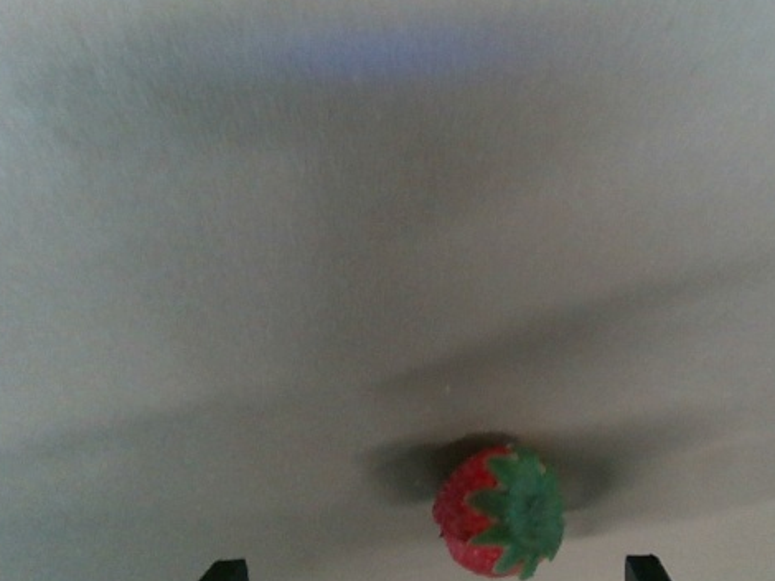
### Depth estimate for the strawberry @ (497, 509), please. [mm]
It's 154 millimetres away.

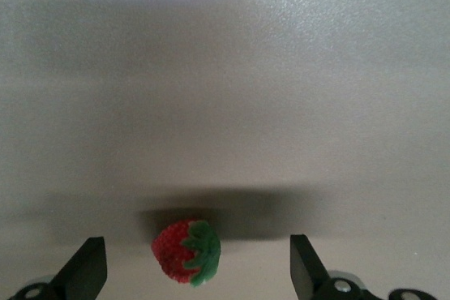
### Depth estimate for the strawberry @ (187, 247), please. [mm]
It's 147 millimetres away.

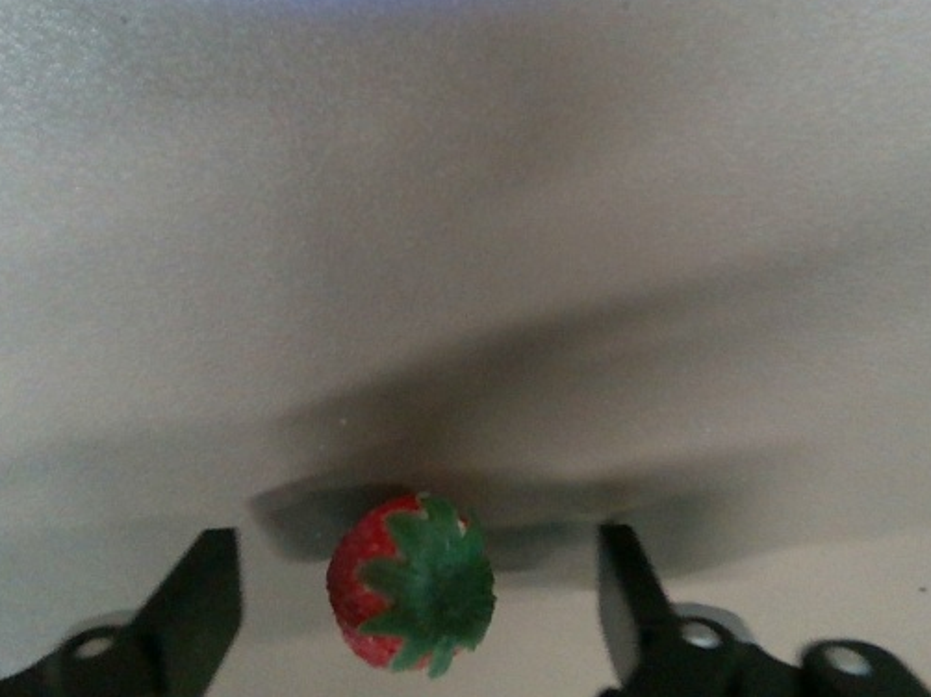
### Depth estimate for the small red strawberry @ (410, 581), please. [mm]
It's 132 millimetres away.

